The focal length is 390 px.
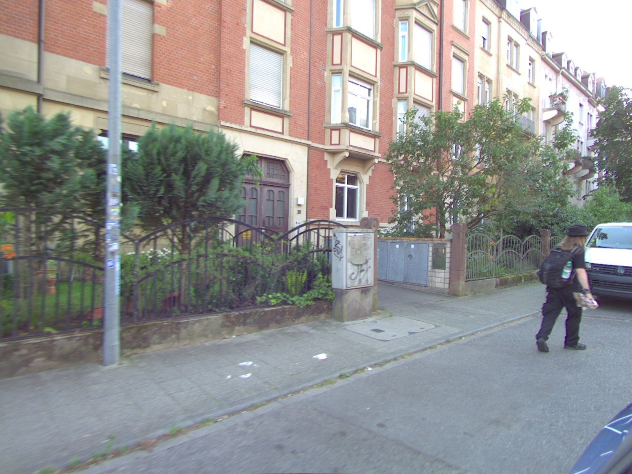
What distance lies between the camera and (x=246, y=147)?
12.4 meters

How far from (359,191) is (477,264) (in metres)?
6.26

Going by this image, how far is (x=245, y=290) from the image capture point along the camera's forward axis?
5853 millimetres

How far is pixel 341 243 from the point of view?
6.54 meters

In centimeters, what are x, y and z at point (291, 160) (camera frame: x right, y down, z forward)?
(-87, -259, 1368)

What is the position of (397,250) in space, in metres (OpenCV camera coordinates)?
(2.31, 0.36, 11.14)

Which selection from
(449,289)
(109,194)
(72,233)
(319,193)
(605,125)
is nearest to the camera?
(109,194)

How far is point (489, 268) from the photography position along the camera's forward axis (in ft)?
37.4

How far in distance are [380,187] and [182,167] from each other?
12963 mm

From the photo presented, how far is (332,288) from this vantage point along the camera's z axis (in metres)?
6.74

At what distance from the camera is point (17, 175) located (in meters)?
3.87

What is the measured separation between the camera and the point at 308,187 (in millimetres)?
14313

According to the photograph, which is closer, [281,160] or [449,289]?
[449,289]

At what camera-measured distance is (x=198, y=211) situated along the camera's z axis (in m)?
5.20

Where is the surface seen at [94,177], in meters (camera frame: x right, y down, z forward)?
(-2.53, -0.65, 4.39)

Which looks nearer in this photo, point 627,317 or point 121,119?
point 121,119

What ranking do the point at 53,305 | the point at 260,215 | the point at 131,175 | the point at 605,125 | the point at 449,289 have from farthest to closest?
1. the point at 605,125
2. the point at 260,215
3. the point at 449,289
4. the point at 53,305
5. the point at 131,175

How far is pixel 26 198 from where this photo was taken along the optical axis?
414 centimetres

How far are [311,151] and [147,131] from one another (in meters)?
10.1

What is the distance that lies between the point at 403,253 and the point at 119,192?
793 cm

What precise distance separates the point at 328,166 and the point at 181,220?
34.3 feet

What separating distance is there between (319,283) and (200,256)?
7.23 ft
